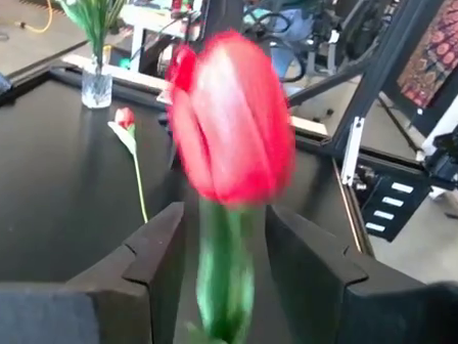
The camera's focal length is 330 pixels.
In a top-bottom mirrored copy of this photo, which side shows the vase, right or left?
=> Left.
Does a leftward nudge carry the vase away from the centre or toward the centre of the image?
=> Away from the centre.
